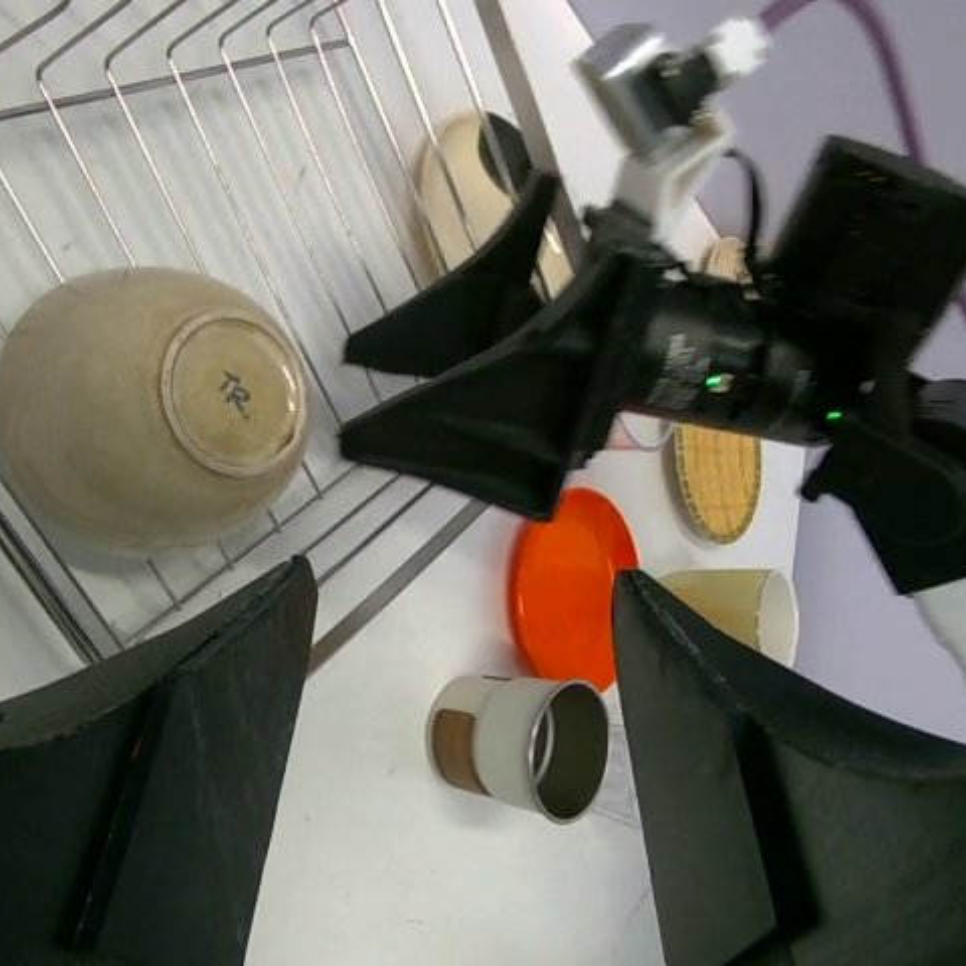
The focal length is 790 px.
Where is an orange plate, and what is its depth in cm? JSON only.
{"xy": [568, 558], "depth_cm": 57.0}
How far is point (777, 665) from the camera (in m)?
0.096
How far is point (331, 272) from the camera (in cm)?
42.8
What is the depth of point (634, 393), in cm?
30.7
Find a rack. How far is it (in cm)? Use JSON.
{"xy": [45, 141], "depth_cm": 32.1}
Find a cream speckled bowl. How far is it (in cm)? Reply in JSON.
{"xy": [153, 391], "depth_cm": 25.8}
